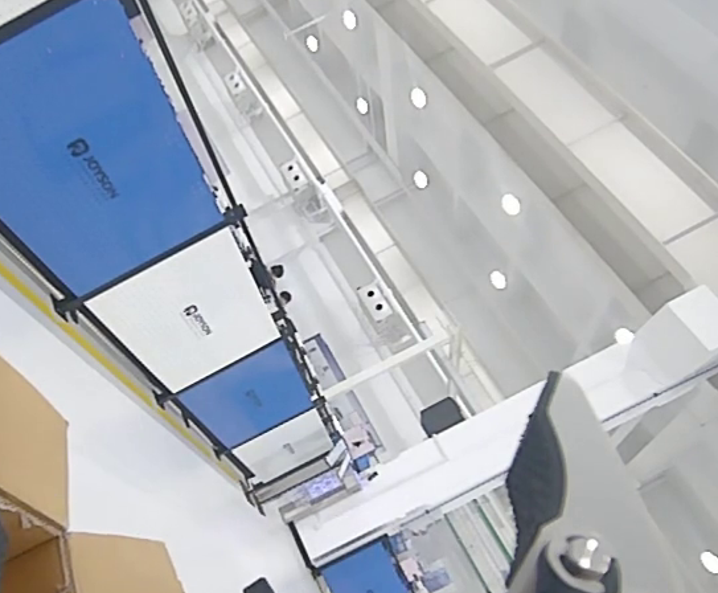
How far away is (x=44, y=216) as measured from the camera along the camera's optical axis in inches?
106.58

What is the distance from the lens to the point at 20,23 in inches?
83.01

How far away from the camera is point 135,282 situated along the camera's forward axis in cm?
329.7

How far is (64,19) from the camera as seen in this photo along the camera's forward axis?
2185 millimetres

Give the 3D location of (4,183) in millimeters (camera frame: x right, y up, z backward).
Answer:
(-1481, 495, -2483)

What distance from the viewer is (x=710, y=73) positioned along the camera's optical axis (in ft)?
19.76

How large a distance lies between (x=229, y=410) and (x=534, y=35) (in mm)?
5014

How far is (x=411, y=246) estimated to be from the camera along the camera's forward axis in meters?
8.69

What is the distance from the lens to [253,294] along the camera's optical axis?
12.843ft

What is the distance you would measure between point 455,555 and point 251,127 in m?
5.99

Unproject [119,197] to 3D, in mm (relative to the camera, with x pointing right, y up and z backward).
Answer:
(-1110, 474, -2870)

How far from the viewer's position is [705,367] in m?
5.70

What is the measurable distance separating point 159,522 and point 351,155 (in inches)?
263.99

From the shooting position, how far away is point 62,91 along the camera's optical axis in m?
2.37

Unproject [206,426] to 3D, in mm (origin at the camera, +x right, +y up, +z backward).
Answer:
(-1153, -1006, -4741)

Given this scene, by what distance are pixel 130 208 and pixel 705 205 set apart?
17.198 ft
